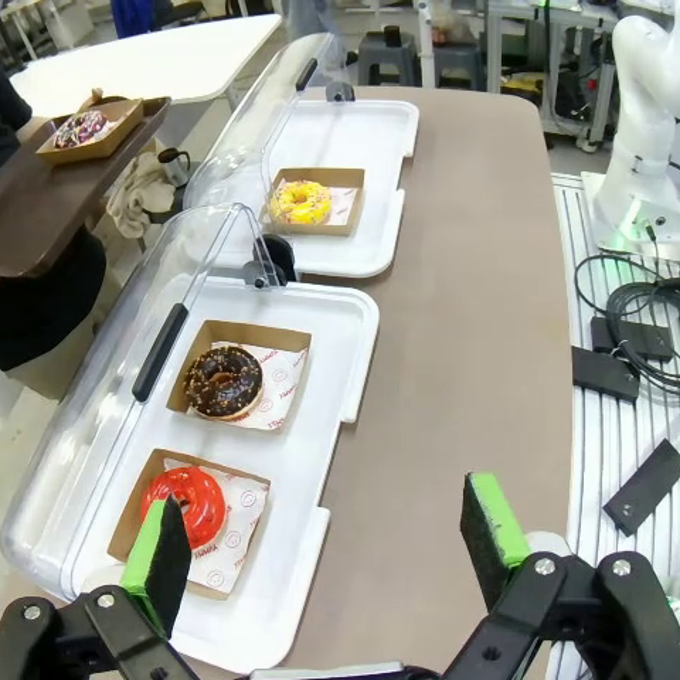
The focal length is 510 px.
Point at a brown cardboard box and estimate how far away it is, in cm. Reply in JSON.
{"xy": [216, 332], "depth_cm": 64.4}
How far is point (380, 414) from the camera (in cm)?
55.7
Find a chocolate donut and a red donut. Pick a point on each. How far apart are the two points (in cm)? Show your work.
Chocolate donut: at (223, 386), depth ≈ 58.4 cm
Red donut: at (194, 488), depth ≈ 50.9 cm
Gap in the image plane ≈ 10.2 cm
Depth gap = 58.4 − 50.9 = 7.5 cm
Straight-line distance = √(gap in the image plane² + depth gap²) = √(10.2² + 7.5²) = 12.7 cm
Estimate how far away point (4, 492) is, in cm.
154.1
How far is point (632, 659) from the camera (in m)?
0.067
